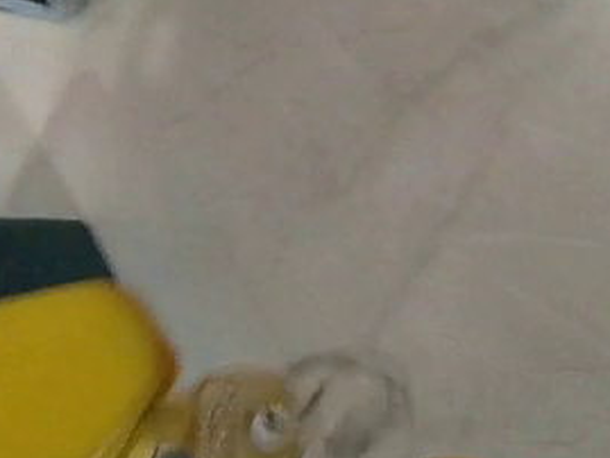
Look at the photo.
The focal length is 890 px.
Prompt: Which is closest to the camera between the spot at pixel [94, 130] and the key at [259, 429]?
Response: The key at [259, 429]

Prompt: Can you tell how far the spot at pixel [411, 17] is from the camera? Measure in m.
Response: 0.240 meters

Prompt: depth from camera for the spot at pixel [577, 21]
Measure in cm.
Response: 21.0 centimeters

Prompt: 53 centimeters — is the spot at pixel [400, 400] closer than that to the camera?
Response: Yep

